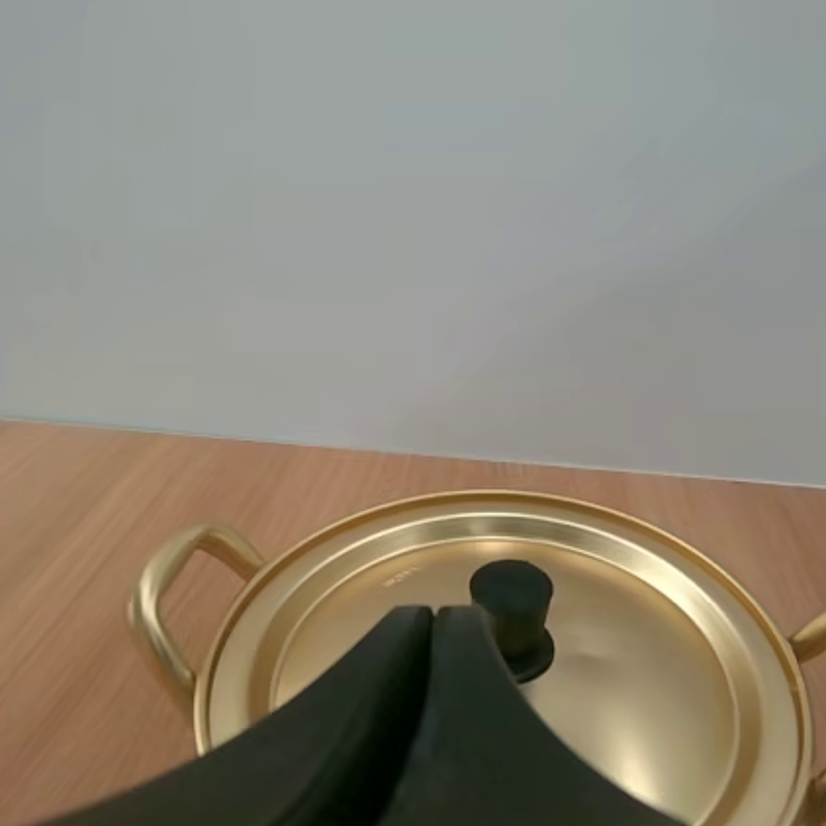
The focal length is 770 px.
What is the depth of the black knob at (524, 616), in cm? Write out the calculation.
Physical size ≈ 3.4 cm
Endpoints: (496, 563), (551, 664)
Size in pixels = sqrt((551 - 496)^2 + (664 - 563)^2) = 115 px
Depth = focal length * physical size / size in pixels = 770 * 3.4 / 115 = 22.8 cm
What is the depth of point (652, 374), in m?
0.416
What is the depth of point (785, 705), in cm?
20.9
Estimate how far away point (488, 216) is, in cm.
37.6
